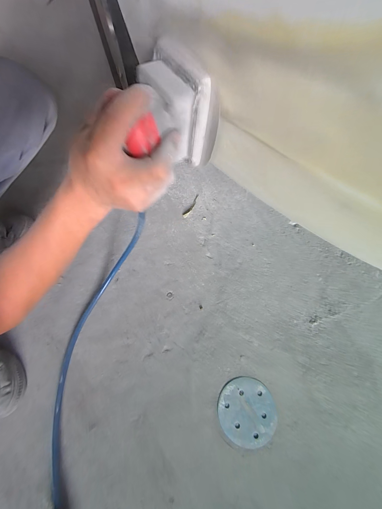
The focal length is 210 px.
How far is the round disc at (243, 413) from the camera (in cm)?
43.0
